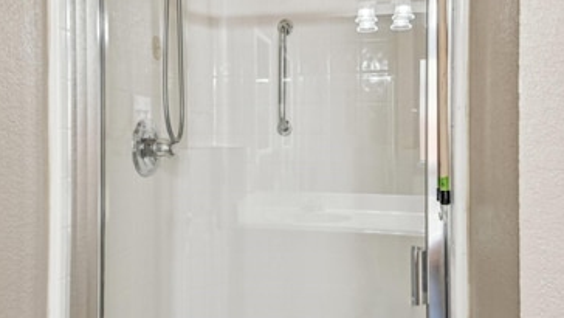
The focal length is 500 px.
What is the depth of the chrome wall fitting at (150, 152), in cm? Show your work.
Edges: (142, 119), (142, 177)
Physical size ≈ 18.8 cm
Size in pixels = 177 − 119 = 58 px
Distance = focal length × physical size ÷ size in pixels = 500 × 18.8 ÷ 58 = 162.1 cm
